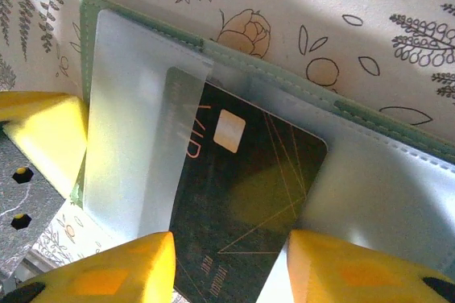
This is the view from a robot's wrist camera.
Identify whether the card holder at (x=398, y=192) is left or right of the gripper in the image.
Answer:
right
How should the TCP move, along its own three axes, to reach the black VIP card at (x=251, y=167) (cm)? Positive means right and up and forward.
Answer:
1, 2, 1
